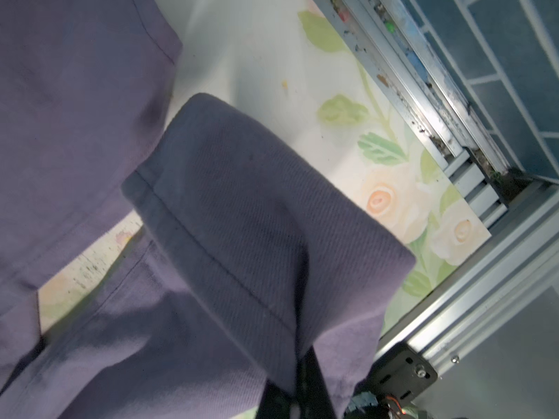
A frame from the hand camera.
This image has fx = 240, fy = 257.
Query: how far away is point (308, 45) from the camera in this shot
Report lengths in centimetres.
Result: 18.3
Query: nearer the camera? point (430, 361) or point (187, 72)
Result: point (187, 72)
Query: How far apart are point (221, 57) and point (187, 72) in real space, point to point? Report lengths in centimetres.
Result: 2.8
Query: Does point (28, 206) or point (454, 325) sit farther from the camera?
Result: point (454, 325)
